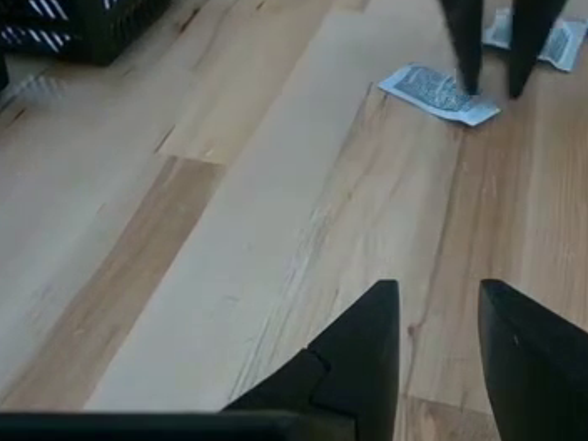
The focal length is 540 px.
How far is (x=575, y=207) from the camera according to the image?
0.215 meters

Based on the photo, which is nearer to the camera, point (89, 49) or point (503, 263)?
point (503, 263)

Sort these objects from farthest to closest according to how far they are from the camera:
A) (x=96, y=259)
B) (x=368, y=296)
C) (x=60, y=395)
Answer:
1. (x=96, y=259)
2. (x=60, y=395)
3. (x=368, y=296)

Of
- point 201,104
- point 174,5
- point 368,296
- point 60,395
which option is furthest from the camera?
point 174,5

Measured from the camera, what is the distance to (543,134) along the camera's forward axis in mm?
246

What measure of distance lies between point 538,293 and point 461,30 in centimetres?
13.2

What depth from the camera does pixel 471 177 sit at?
23.3 centimetres

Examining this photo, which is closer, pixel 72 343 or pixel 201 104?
pixel 72 343

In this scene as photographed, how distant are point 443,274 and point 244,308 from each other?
7.5 cm

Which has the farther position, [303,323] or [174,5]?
[174,5]

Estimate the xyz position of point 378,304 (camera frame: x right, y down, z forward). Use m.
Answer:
(0.014, 0.014, 0.091)

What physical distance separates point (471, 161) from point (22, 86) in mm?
239

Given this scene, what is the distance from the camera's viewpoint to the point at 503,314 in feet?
0.275

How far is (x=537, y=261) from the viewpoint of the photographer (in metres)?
0.200

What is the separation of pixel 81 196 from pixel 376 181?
0.129 meters

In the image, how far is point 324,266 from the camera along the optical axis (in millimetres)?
213

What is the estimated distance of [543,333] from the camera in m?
0.075

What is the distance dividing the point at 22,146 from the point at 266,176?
0.120 metres

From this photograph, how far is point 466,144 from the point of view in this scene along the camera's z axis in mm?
247

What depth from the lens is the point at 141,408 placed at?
18.6 cm

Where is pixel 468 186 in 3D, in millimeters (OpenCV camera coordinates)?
(77, -15, 231)

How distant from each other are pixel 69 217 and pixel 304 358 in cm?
19.8

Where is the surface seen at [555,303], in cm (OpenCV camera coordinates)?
(9.7, 3.1, 18.7)
